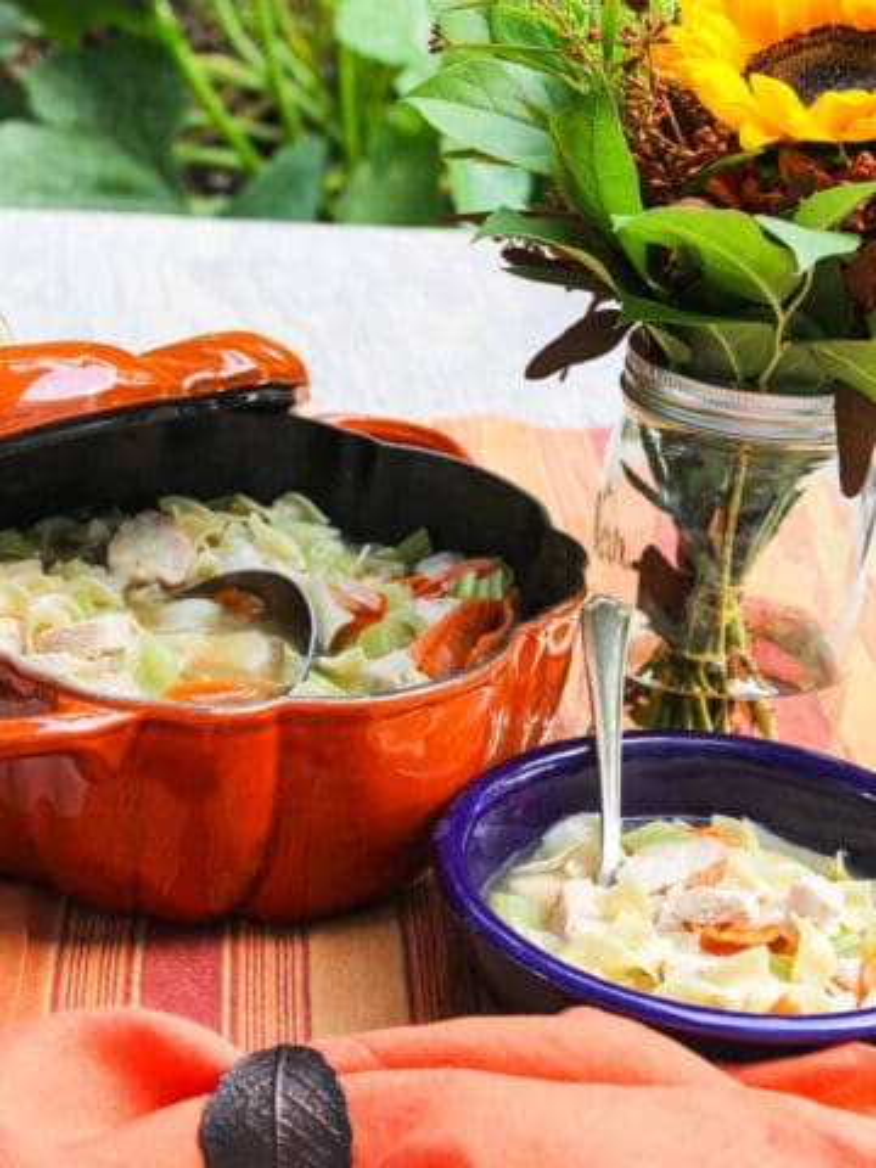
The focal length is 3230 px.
- Is the silver spoon near [607, 716] more distant from the camera than 80 cm?
= yes
- what is distance of the green leaf near [716, 251] to the camera
(Unit: cm)
= 100.8
- Tell me the distance from the camera to the shredded chicken piece near [86, 636]. (Unit: cm)
= 108.6
- Is the carrot slice near [217, 692] nearer than 140 cm to the camera or not?
= yes
- Where along the depth axis is the spot at [203, 947], counting from the camera? (Unit: cm)
= 105.4
